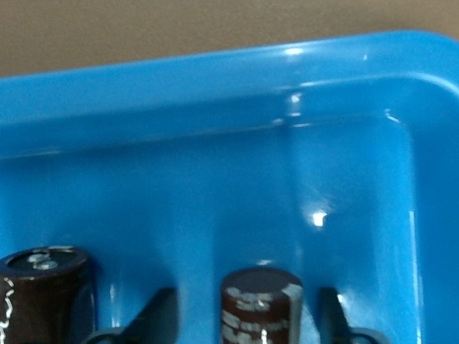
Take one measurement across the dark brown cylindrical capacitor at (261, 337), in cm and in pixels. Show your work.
Physical size ≈ 2.7 cm
Opposite edges: (221, 336), (298, 338)
Size in the image = √((298 − 221)² + (338 − 336)²) = 77 px
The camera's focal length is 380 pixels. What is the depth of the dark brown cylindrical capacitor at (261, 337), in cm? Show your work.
Depth = focal length × physical size ÷ size in the image = 380 × 2.7 ÷ 77 = 13.3 cm
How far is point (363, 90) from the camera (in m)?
0.120
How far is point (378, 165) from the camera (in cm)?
14.6
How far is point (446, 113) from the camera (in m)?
0.122
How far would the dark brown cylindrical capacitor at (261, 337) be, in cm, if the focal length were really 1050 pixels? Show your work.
Depth = focal length × physical size ÷ size in the image = 1050 × 2.7 ÷ 77 = 36.8 cm
